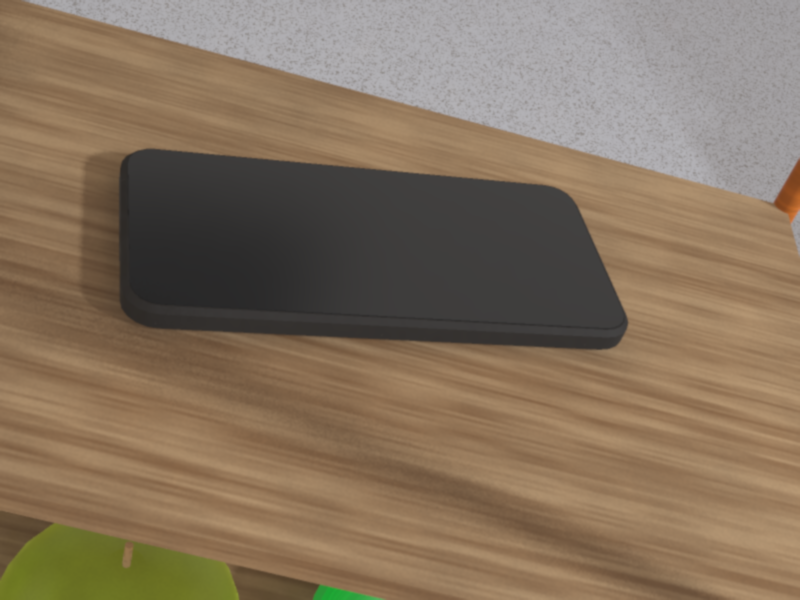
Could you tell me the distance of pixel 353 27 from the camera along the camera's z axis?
2.08m

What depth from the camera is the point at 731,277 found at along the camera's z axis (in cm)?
37.1

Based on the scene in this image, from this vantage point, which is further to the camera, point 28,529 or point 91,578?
point 28,529

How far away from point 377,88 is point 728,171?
0.64 m

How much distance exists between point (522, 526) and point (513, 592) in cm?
1.9

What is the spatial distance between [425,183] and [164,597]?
149 millimetres

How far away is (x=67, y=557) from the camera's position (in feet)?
1.16

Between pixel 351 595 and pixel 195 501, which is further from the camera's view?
pixel 351 595

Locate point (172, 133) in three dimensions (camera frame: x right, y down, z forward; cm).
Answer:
(-7.0, -5.1, 35.5)

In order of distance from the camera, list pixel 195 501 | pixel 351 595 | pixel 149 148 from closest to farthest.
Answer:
pixel 195 501 < pixel 149 148 < pixel 351 595

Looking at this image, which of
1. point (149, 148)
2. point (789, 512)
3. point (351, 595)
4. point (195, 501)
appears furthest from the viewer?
point (351, 595)

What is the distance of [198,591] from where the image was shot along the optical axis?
14.14 inches

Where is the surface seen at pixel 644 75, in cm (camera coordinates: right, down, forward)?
(47.1, -43.2, 222.1)

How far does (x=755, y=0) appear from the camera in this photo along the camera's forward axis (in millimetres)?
2625

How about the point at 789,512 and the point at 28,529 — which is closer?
the point at 789,512

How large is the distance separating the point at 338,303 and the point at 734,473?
0.374ft

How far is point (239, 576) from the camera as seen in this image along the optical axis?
1.469 ft

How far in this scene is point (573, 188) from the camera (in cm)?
38.7

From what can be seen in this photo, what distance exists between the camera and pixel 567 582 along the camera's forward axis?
265 mm

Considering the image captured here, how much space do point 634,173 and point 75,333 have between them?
8.18 inches

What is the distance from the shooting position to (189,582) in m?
0.36

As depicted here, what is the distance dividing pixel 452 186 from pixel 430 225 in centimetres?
2.3

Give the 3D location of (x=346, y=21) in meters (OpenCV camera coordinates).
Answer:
(-0.097, -0.505, 2.091)
